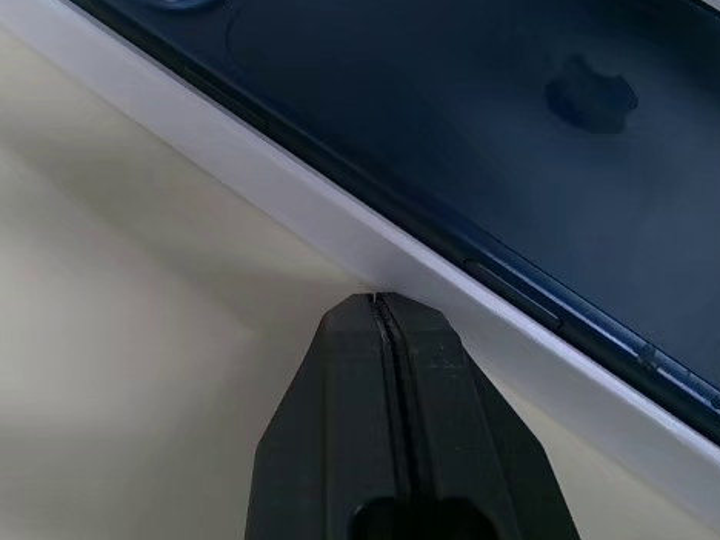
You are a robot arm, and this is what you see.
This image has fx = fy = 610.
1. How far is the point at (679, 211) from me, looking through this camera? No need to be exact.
Approx. 10 cm
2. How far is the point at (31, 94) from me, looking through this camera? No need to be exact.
Approx. 10 cm
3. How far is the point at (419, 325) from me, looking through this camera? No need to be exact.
Approx. 8 cm
